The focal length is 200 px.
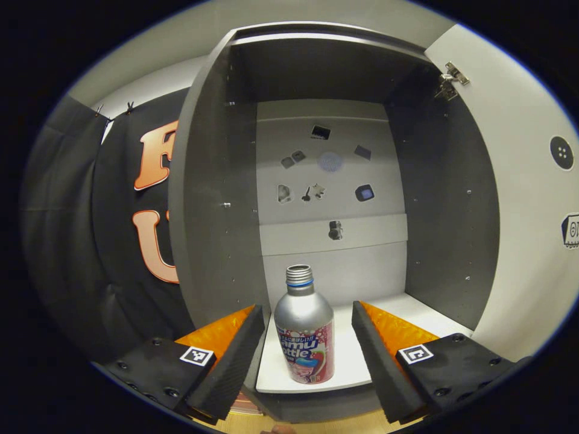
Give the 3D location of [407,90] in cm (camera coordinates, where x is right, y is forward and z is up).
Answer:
(26.2, 29.0, 33.8)

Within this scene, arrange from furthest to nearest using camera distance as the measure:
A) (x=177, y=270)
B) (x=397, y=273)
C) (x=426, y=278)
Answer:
1. (x=397, y=273)
2. (x=426, y=278)
3. (x=177, y=270)

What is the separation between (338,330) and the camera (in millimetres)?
306

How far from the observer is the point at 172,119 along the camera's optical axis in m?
0.65

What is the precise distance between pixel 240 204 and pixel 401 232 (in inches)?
14.12

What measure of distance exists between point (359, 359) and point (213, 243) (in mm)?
280

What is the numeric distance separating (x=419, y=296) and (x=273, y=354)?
0.34 m

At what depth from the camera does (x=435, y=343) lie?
56 mm

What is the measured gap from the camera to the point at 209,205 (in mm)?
179

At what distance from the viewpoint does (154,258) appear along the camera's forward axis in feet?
2.03

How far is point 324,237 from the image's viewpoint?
1.329ft

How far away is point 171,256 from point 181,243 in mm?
623

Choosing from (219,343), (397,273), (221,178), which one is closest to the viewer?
(219,343)

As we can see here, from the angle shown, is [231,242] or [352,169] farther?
[352,169]

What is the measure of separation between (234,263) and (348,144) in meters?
0.39

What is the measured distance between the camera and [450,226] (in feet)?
0.82

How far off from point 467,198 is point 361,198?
23.7 cm

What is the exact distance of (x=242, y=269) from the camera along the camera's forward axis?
26.2cm

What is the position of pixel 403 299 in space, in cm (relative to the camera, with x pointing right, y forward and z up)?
(27.2, 36.7, -22.8)

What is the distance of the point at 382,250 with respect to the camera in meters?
0.40

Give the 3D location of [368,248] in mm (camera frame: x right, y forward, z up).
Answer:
(177, 401, -80)

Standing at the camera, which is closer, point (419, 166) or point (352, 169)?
point (419, 166)

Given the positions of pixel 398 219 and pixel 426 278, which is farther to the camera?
pixel 398 219
